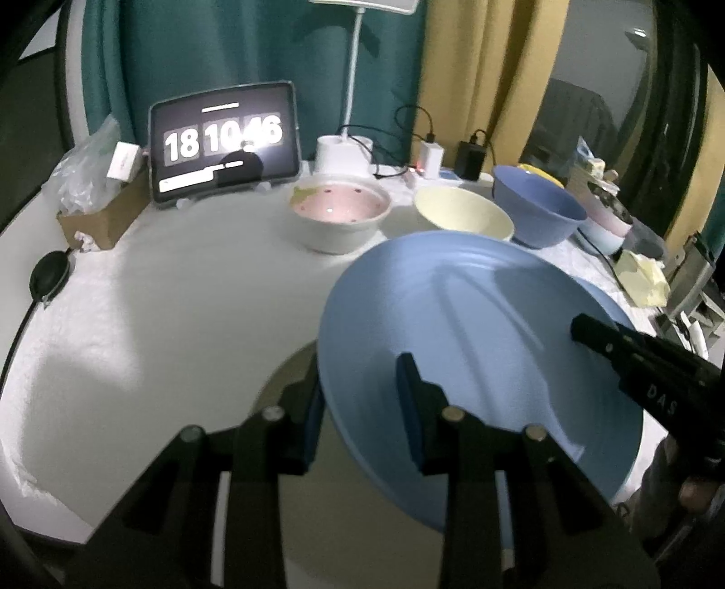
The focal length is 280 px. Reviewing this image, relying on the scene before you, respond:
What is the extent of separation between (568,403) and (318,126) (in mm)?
501

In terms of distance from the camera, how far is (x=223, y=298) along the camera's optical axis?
0.245 m

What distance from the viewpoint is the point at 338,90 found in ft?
1.203

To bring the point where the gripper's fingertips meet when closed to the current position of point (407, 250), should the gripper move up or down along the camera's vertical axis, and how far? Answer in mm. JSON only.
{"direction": "up", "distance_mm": 62}

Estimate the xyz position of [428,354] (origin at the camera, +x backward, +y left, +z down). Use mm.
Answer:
(-143, -36, 33)

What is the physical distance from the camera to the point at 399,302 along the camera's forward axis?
0.525 ft

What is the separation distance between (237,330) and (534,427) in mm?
224

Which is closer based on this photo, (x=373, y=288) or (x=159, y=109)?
(x=373, y=288)

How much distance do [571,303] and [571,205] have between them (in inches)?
11.73

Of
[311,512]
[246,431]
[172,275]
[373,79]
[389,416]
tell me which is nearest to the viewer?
[246,431]

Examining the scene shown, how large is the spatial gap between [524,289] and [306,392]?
0.553 feet

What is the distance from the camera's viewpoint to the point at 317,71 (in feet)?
1.117

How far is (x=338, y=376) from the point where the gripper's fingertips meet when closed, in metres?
0.024

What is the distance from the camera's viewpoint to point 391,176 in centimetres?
46.7

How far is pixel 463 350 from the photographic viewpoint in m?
0.149

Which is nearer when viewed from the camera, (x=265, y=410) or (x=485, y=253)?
(x=265, y=410)

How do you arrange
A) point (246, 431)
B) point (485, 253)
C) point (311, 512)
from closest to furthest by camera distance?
point (246, 431), point (311, 512), point (485, 253)

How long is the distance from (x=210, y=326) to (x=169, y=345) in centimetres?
4.4

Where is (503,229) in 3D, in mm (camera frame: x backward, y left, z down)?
(-286, -165, -73)

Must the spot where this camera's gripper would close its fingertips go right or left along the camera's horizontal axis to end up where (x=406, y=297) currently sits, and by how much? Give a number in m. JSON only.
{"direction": "right", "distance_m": 0.027}

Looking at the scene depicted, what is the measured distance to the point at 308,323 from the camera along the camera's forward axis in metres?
0.237

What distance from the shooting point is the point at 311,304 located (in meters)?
0.253

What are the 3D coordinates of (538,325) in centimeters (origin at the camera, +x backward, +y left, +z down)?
(-15.9, -12.0, 2.3)

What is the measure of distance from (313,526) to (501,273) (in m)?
0.218

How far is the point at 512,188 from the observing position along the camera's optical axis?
38.8 centimetres

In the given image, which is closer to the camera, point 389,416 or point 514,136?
point 389,416

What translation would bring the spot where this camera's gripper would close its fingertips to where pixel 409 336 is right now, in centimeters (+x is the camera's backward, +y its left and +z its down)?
(-1.6, -2.7, -1.1)
